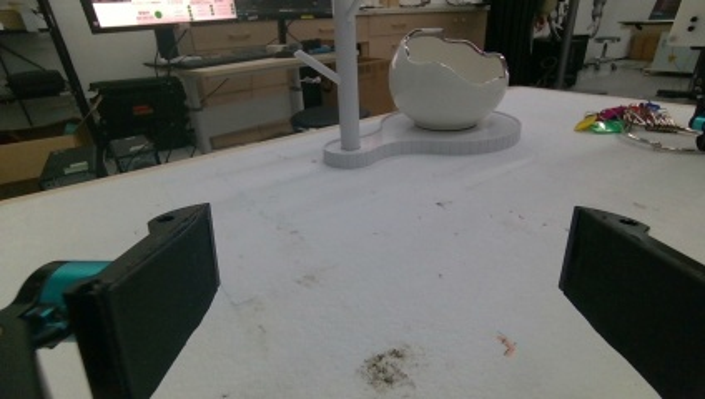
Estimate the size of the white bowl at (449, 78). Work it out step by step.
True size ~ 12.4 cm
Edges: (393, 62), (496, 105)
Apparent size = sqrt((496 - 393)**2 + (105 - 62)**2) = 112 px
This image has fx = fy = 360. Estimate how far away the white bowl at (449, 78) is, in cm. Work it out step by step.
Distance = focal length * true size / apparent size = 360 * 12.4 / 112 = 39.9 cm
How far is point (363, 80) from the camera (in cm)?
225.4
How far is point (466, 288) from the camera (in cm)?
20.0
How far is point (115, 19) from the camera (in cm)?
135.0
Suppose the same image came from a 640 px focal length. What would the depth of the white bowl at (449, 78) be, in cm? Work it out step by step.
Distance = focal length * true size / apparent size = 640 * 12.4 / 112 = 70.9 cm
